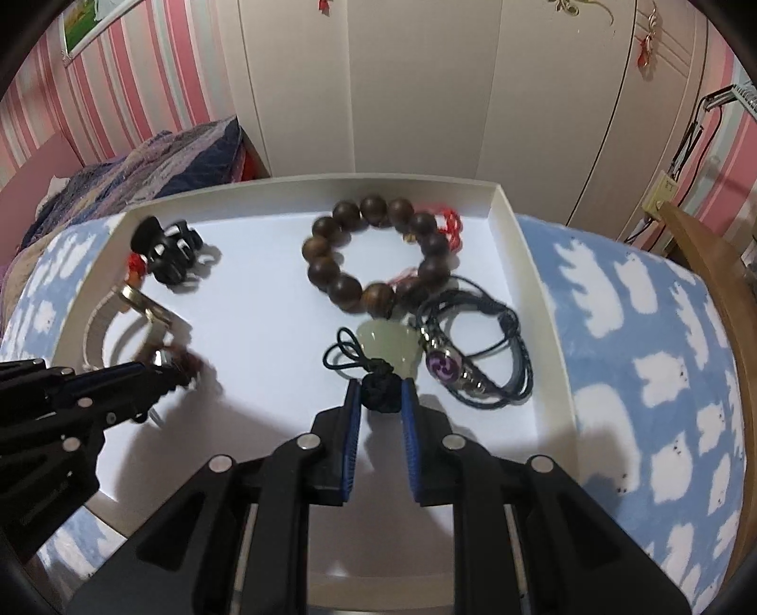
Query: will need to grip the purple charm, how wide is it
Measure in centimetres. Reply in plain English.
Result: Close to 1.7 cm.
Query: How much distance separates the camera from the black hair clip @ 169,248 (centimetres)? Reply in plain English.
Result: The camera is 15.8 cm from the black hair clip @ 169,248.
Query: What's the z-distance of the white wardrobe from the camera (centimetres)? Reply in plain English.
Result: Looks like 57.8 cm.
